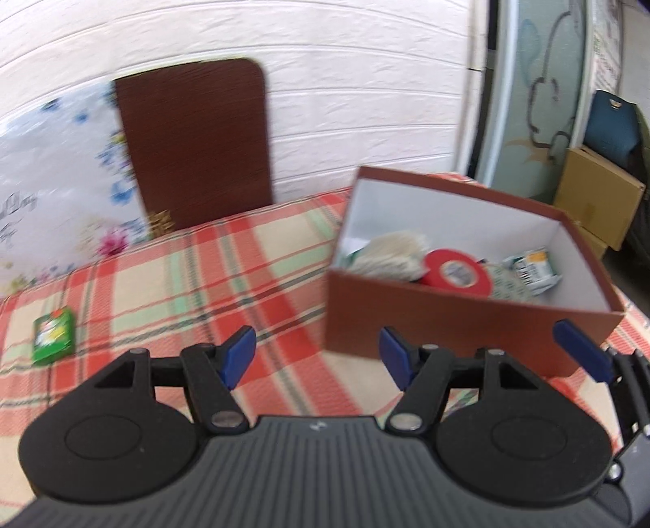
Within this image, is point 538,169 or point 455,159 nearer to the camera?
point 455,159

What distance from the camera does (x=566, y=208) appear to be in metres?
0.894

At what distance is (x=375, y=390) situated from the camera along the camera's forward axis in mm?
232

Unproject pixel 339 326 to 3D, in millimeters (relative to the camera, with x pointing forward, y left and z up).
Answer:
(232, -18, -51)

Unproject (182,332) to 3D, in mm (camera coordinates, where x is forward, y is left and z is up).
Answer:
(273, 132, -70)

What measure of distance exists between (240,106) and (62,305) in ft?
1.156

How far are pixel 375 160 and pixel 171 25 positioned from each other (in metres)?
0.426

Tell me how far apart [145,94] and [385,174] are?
30.9cm

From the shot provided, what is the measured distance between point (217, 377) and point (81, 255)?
0.417 meters

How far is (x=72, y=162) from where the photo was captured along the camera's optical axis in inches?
10.99

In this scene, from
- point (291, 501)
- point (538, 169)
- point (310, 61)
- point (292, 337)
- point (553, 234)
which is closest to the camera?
point (291, 501)

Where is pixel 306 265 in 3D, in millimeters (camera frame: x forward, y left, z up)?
(348, 11, -4)

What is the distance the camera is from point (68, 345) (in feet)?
0.741

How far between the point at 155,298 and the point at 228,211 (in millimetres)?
184

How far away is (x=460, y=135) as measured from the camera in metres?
0.615

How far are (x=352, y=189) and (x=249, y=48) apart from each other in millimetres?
262

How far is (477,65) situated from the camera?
1.643 ft

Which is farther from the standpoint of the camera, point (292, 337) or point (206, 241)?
point (206, 241)

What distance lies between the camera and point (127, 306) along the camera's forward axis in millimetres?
292

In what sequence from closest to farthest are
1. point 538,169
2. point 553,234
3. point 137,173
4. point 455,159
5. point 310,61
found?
point 553,234 → point 137,173 → point 310,61 → point 455,159 → point 538,169

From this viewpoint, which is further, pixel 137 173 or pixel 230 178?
pixel 230 178

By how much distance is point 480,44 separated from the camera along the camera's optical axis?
468 mm

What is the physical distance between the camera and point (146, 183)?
35.3cm
